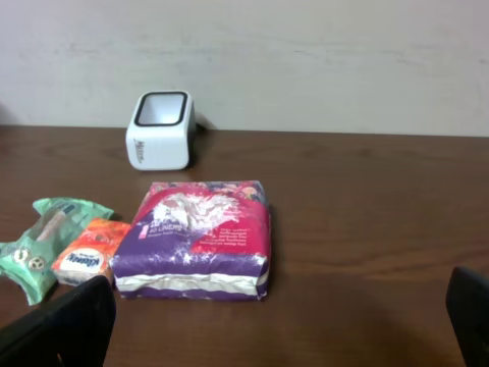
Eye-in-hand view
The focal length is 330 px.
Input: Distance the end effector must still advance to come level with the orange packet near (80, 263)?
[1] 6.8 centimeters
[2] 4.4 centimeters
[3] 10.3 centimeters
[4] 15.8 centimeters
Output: [4]
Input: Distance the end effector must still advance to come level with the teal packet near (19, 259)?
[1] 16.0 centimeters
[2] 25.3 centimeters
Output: [1]
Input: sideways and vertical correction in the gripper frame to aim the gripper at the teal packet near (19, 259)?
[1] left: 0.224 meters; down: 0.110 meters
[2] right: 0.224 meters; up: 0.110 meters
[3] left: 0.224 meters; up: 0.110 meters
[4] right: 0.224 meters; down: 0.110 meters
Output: [1]
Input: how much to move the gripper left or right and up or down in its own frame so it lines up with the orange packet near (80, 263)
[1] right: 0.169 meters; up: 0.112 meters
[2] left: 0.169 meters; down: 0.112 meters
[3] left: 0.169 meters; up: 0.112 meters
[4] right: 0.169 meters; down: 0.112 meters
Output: [2]
